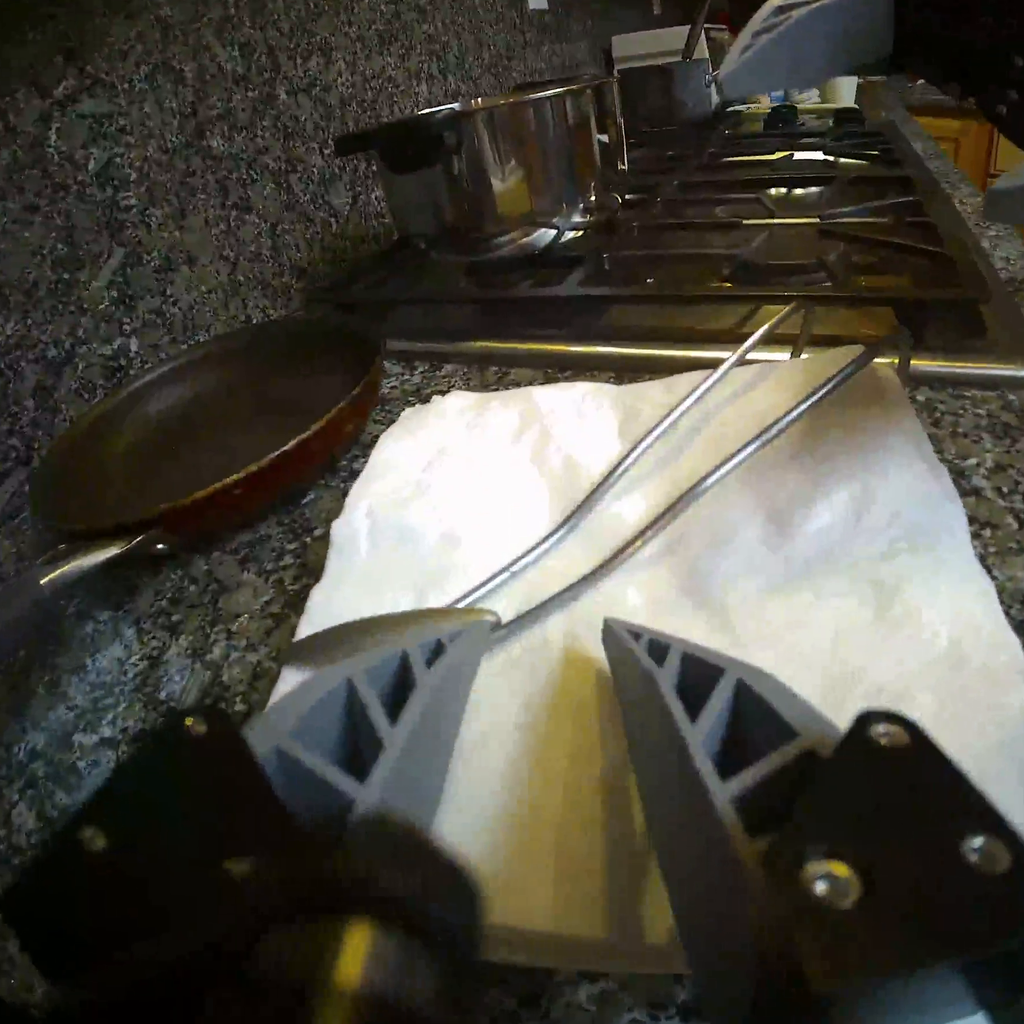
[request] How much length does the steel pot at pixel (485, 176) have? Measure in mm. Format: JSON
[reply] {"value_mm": 166}
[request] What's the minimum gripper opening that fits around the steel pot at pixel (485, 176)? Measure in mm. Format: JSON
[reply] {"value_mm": 101}
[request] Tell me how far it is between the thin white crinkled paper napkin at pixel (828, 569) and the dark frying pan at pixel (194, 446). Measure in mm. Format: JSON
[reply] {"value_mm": 330}
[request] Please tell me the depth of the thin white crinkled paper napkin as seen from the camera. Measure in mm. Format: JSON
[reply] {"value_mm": 125}
